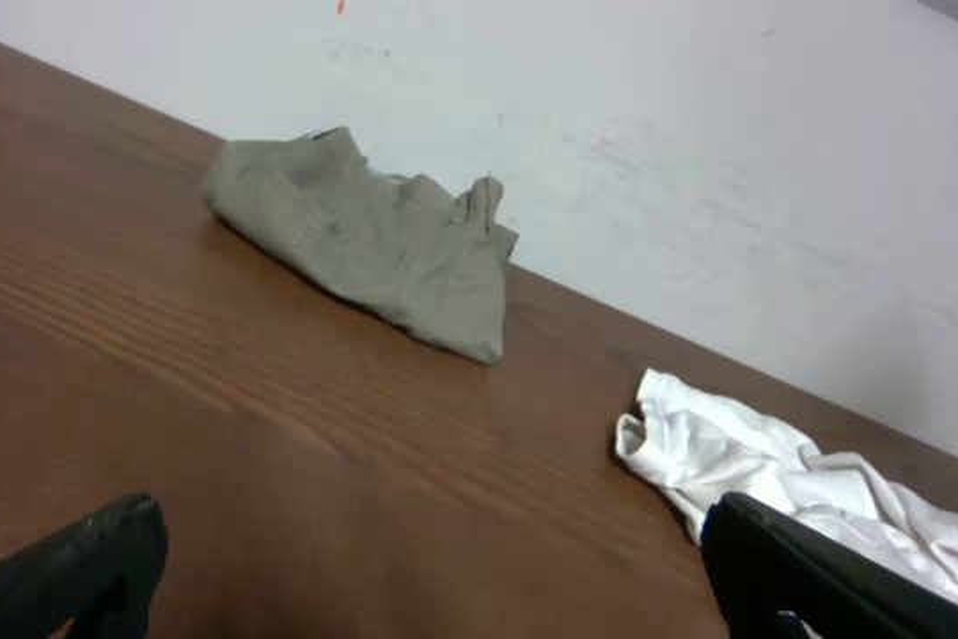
Looking at this image, would you say the gripper sits to the right of the cloth located at (401, 247)?
(A) No
(B) Yes
-> B
In the picture, would the cloth located at (401, 247) be moved right or left to get to the white garment located at (708, 449)?
(A) right
(B) left
-> A
Image question: is the white garment located at (708, 449) up or down from the cloth located at (401, 247)?
(A) up
(B) down
-> B
Assess: does a 20cm forward motion of the gripper take the fingertips past the cloth located at (401, 247)?
(A) Yes
(B) No
-> B
